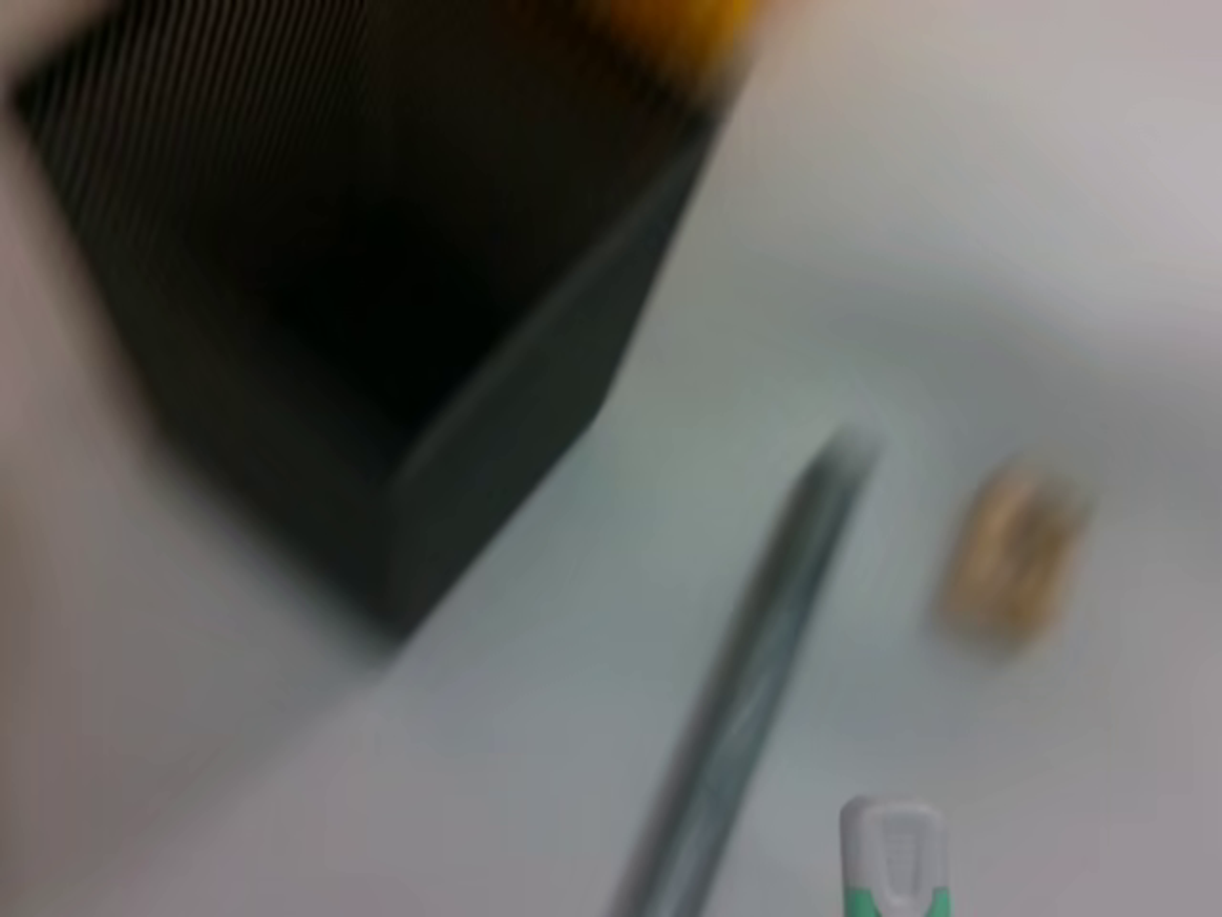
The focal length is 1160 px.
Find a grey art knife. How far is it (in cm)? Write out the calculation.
Position in the image: (749, 669)
Opposite edges: (719, 668), (782, 692)
Apparent span = √((782 − 719)² + (692 − 668)²) = 67 px
Real span ≈ 1.4 cm
Distance from the camera = focal length × real span / apparent span = 1160 × 1.4 / 67 = 24.2 cm
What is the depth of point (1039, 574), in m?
0.26
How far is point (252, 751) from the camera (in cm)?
23.0
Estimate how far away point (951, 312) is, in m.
0.29
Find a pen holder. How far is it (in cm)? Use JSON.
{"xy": [384, 285], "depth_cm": 26.2}
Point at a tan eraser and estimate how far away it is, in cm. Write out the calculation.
Position in the image: (1009, 556)
Opposite edges: (963, 536), (1067, 571)
Apparent span = √((1067 − 963)² + (571 − 536)²) = 110 px
Real span ≈ 2.5 cm
Distance from the camera = focal length × real span / apparent span = 1160 × 2.5 / 110 = 26.4 cm
